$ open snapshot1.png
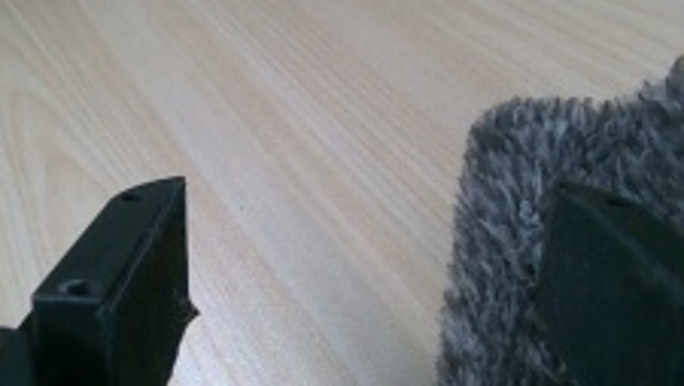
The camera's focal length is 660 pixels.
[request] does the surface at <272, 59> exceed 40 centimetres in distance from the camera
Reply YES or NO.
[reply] NO
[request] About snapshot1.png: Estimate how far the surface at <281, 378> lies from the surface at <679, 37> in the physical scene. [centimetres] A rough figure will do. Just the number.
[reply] 13
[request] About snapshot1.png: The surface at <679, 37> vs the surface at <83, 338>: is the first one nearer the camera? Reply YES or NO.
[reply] NO
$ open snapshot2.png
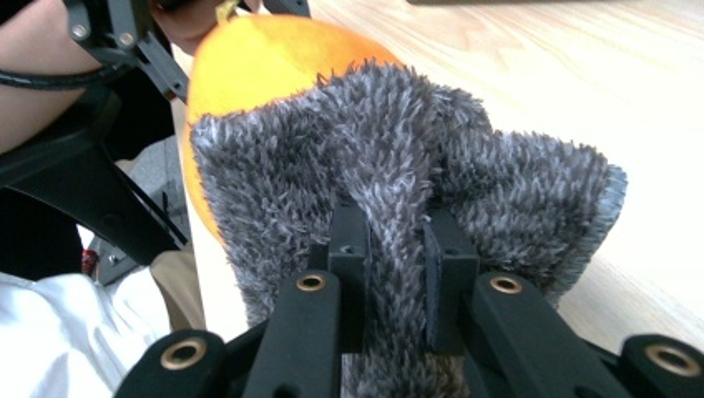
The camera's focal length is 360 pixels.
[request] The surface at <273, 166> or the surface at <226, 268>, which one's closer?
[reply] surface at <273, 166>
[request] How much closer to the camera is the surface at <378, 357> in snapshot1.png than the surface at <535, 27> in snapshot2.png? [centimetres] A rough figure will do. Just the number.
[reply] 9
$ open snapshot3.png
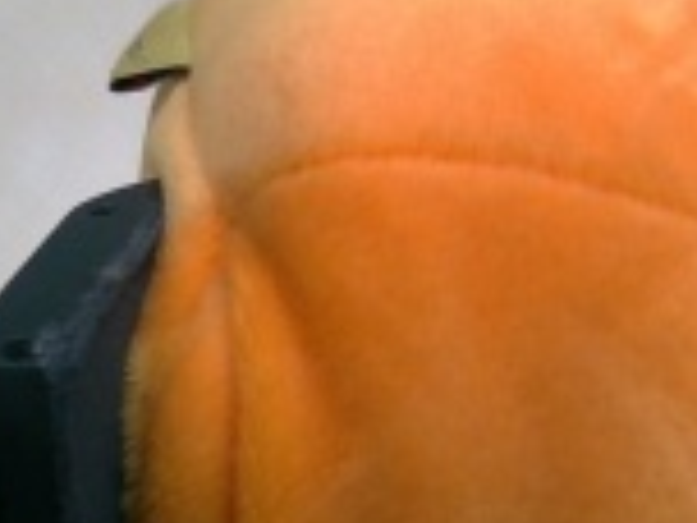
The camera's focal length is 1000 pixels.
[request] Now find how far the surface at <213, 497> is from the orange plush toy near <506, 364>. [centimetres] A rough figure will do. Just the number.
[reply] 3
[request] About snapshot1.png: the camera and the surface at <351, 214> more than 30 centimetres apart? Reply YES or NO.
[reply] NO
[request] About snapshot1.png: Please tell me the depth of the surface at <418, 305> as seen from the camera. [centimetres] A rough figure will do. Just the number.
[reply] 15
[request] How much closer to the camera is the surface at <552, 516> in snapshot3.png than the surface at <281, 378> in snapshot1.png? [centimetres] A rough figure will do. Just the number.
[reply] 8
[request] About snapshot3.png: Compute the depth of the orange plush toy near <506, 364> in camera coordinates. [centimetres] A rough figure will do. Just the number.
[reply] 8
